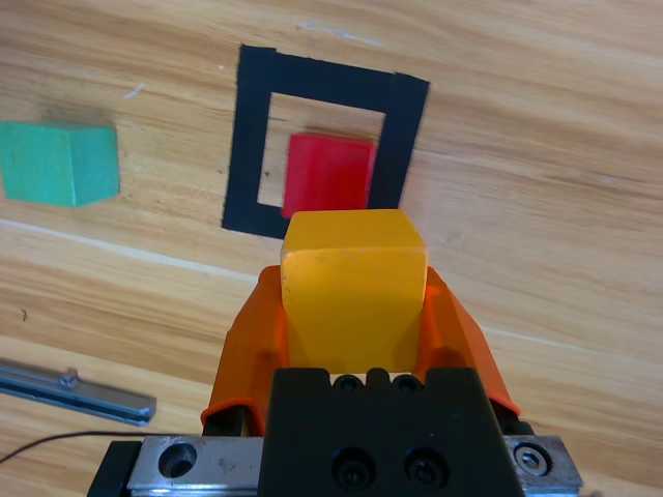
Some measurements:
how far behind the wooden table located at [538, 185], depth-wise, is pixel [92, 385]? 0.078 m
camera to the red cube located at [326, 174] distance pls 0.200 m
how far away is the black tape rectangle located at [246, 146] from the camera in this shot 0.232 m
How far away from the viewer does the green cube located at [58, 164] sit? 0.205 m
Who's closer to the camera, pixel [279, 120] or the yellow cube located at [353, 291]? the yellow cube located at [353, 291]
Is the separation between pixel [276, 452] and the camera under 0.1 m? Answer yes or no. yes
